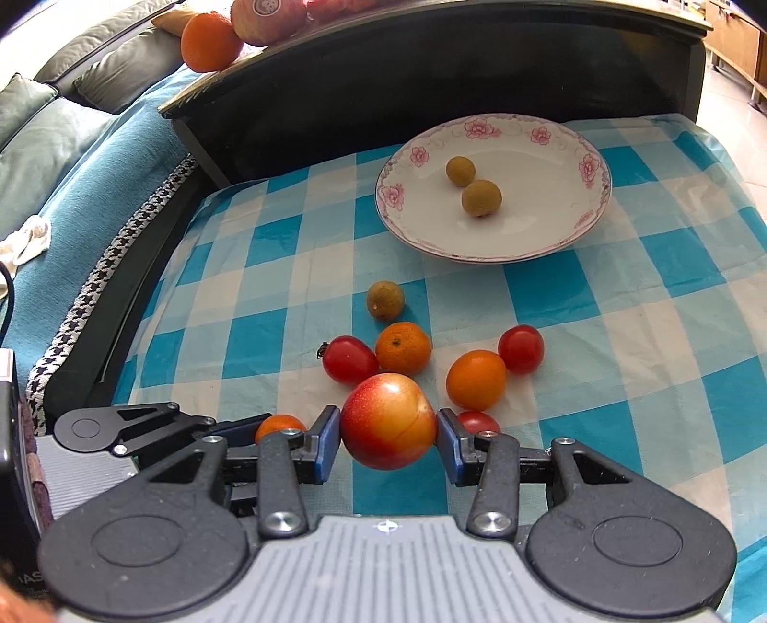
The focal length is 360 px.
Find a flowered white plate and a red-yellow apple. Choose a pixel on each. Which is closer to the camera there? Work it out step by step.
Flowered white plate: pixel (566, 239), depth ~ 19.3 cm
Red-yellow apple: pixel (388, 421), depth ~ 12.7 cm
Comparison: 12.7 < 19.3
Answer: red-yellow apple
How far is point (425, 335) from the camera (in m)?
0.213
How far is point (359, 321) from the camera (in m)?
0.255
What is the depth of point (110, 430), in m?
0.147
